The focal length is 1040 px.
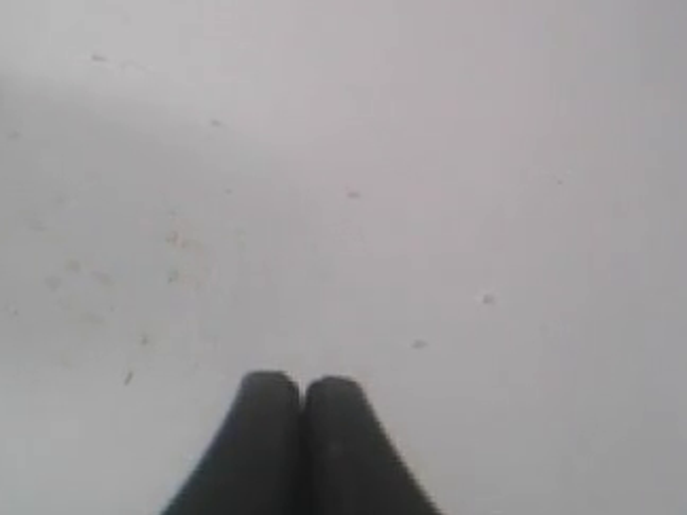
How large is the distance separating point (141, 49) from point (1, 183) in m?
0.114

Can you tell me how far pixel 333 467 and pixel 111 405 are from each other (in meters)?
0.238

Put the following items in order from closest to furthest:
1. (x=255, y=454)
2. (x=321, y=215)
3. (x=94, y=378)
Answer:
(x=255, y=454) < (x=94, y=378) < (x=321, y=215)

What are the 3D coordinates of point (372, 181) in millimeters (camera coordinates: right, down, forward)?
(12, -32, 430)

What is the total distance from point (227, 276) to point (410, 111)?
0.476 feet

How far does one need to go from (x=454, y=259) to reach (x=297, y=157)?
3.13 inches

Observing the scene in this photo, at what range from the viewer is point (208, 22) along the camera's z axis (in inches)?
19.66

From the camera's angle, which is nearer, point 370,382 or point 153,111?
point 370,382

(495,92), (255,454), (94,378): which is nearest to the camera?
(255,454)

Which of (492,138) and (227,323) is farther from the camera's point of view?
(492,138)

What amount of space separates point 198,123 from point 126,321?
0.388 ft

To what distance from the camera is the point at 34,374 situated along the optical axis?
323 millimetres

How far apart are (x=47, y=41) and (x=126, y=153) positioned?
0.088m

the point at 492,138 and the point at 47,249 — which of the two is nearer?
the point at 47,249

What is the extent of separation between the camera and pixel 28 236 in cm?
36.6

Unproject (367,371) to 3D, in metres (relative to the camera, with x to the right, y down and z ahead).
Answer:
(0.008, 0.038, 0.352)

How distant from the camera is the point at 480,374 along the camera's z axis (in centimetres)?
36.2

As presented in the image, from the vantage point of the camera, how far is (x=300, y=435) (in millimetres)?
95

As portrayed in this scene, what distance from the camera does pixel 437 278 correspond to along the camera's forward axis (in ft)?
1.291

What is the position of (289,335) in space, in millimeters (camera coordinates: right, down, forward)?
(-18, 26, 357)

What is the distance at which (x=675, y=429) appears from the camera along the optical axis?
362 mm

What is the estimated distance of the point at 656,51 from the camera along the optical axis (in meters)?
0.559

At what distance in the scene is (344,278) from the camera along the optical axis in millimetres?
383
